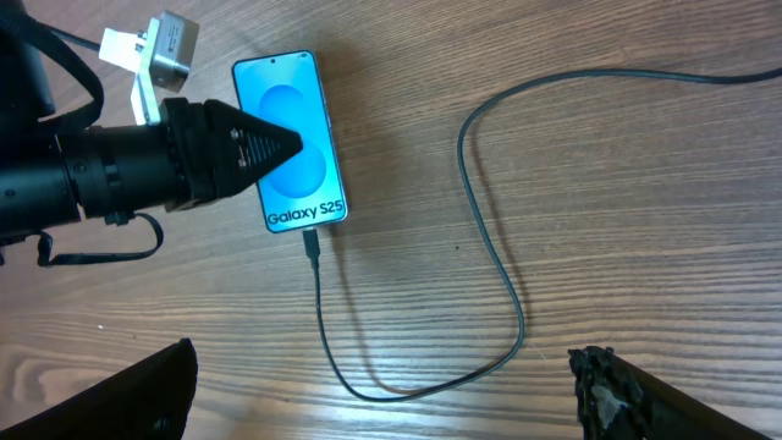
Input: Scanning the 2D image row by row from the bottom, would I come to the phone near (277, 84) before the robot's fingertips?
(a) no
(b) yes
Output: a
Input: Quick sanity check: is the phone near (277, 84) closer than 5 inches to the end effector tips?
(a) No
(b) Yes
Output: a
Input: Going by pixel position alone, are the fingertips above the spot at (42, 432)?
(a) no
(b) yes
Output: b
